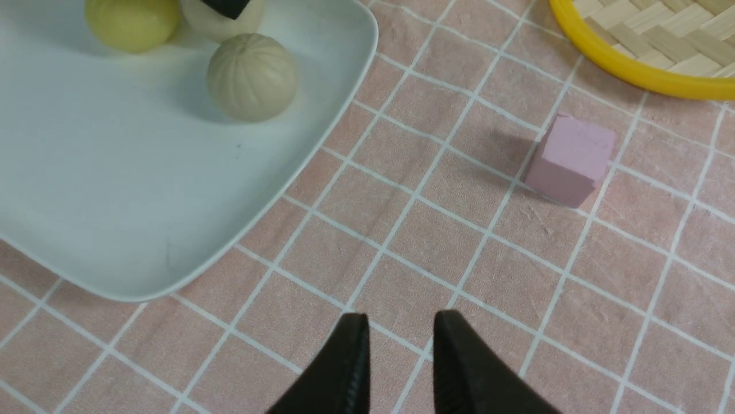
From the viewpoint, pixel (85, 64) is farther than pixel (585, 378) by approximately 7.1 cm.
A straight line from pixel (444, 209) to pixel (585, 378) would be 11.9 cm long.
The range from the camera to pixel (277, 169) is 31.3 cm.
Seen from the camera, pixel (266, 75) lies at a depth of 30.3 cm.
